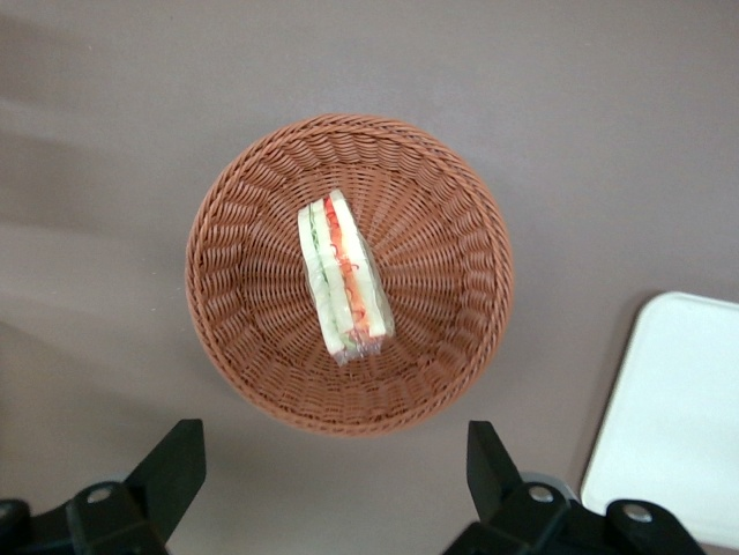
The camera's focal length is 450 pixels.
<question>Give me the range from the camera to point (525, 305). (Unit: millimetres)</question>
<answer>457</answer>
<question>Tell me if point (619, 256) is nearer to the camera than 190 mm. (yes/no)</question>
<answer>No</answer>
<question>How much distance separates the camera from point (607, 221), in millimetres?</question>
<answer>440</answer>
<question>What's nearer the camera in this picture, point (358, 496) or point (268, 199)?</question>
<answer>point (268, 199)</answer>
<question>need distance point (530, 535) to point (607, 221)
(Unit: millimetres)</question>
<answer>420</answer>
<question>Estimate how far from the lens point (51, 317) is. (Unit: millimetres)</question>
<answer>468</answer>
